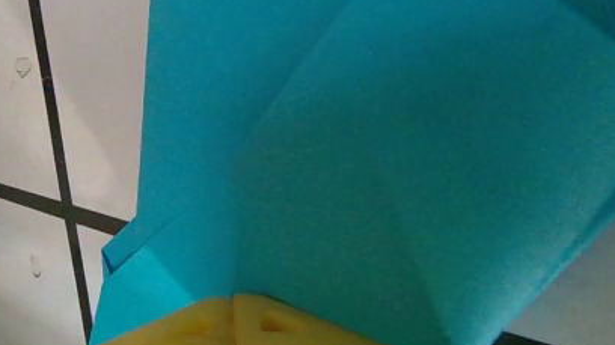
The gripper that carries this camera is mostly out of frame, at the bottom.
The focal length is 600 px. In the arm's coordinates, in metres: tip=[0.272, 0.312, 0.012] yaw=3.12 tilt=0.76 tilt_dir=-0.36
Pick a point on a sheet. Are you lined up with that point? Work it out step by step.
Sheet: at (416, 161)
Where the gripper would land, going straight down: (243, 322)
Gap right in the picture: about 0.029 m
Gap up in the picture: about 0.035 m
Picture right, in the arm's axes = (cos(yaw), sin(yaw)) = (cos(3.12), sin(3.12)) = (-1.000, 0.022)
Picture up, in the arm's axes = (-sin(yaw), cos(yaw)) = (-0.022, -1.000)
Move = gap right * picture right + gap up * picture up = 0.029 * (-1.000, 0.022) + 0.035 * (-0.022, -1.000) = (-0.030, -0.034) m
Goal = tip + move = (0.272, 0.312) + (-0.030, -0.034) = (0.242, 0.278) m
Length of the move = sqrt((-0.030)^2 + (-0.034)^2) = 0.045 m
Lined up (within 0.02 m)? 0.045 >= 0.02, so no
